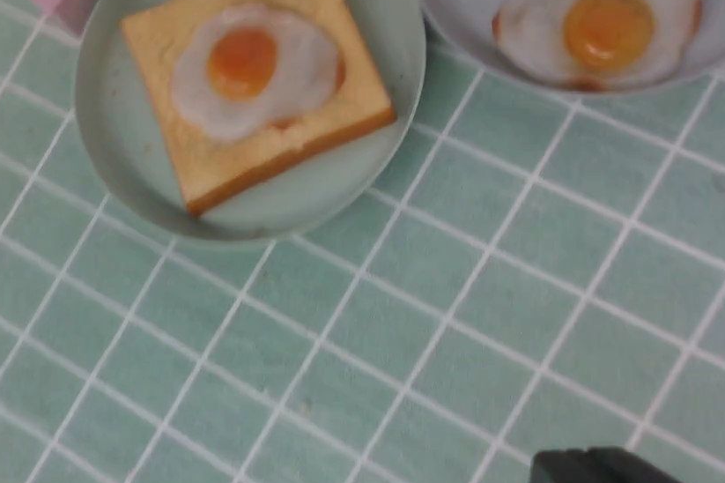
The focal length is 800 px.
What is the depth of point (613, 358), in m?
0.37
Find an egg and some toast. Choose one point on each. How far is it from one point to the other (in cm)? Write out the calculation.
Egg: at (595, 38), depth ≈ 38.3 cm
Toast: at (218, 168), depth ≈ 41.4 cm
Difference across the image ≈ 19.0 cm
Depth difference = 41.4 - 38.3 = 3.1 cm
Distance = sqrt(difference across the image^2 + depth difference^2) = sqrt(19.0^2 + 3.1^2) = 19.3 cm
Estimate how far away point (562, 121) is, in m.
0.39
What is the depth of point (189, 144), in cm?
42.0
